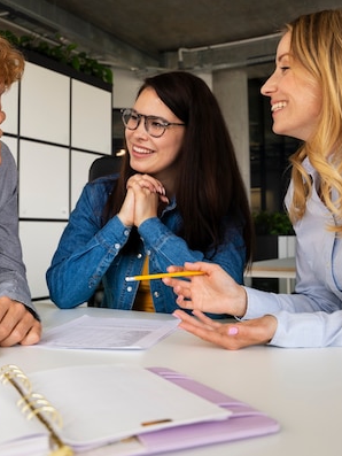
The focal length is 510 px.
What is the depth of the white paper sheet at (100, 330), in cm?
95.0
